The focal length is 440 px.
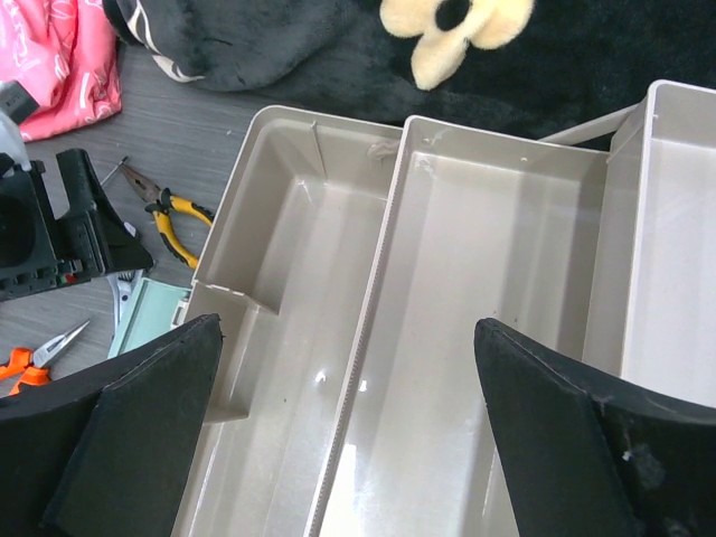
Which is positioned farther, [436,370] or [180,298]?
[180,298]

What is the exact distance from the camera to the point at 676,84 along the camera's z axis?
8.34 inches

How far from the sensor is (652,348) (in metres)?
0.222

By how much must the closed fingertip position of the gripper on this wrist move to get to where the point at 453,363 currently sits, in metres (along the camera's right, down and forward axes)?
(0.069, 0.041, 0.142)

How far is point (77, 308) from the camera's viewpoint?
458 mm

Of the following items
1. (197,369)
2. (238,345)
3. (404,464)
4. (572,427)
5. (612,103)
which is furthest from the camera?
(238,345)

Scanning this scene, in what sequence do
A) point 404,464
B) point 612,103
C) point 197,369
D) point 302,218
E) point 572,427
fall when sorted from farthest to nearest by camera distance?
point 302,218 → point 612,103 → point 404,464 → point 197,369 → point 572,427

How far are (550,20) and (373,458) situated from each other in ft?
1.000

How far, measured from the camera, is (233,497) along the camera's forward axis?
39.7cm

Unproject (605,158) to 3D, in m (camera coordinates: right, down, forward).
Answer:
(0.162, -0.074, 0.277)

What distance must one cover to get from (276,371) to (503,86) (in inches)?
12.33

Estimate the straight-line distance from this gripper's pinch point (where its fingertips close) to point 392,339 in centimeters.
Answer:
15.3

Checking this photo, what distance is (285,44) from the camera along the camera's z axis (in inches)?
13.97

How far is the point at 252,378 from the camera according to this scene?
42.2 cm

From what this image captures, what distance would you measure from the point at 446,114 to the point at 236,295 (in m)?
0.226

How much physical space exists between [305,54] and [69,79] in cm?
31.2

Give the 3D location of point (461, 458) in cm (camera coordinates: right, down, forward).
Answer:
(6.9, 11.7, 27.6)

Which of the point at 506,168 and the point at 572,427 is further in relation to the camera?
the point at 506,168

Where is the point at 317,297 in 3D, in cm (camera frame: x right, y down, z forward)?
(-3.5, 2.3, 43.6)

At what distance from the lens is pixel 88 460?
7.7 cm

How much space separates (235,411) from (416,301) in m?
0.220

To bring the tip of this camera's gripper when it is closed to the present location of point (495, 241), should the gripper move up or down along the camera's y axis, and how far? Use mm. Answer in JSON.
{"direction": "up", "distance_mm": 41}

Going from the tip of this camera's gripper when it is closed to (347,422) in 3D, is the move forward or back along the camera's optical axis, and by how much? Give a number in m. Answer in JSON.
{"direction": "forward", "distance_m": 0.136}

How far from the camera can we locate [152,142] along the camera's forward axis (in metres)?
0.500

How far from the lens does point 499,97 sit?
0.332m

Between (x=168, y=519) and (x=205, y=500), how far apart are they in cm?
33.5

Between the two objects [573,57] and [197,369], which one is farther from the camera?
[573,57]
